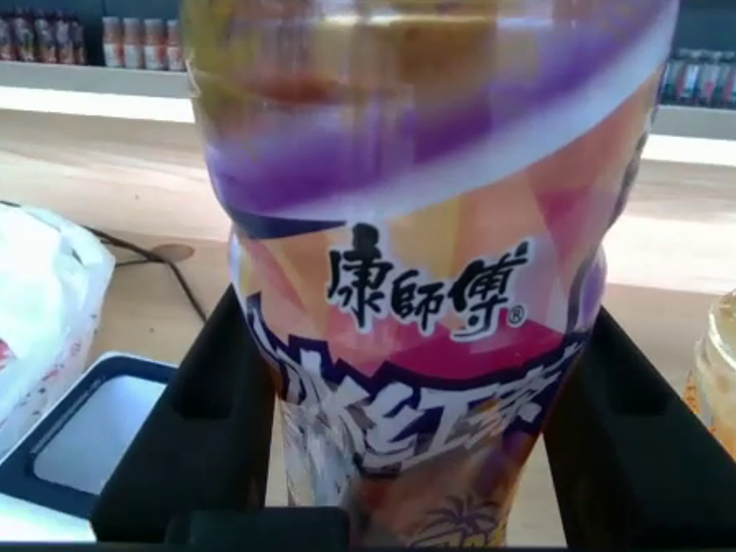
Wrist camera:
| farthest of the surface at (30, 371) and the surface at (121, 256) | The surface at (121, 256) |
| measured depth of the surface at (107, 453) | 9.9 inches |
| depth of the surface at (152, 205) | 23.9 inches |
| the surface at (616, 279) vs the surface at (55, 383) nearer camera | The surface at (55, 383) |
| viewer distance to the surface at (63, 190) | 24.2 inches |
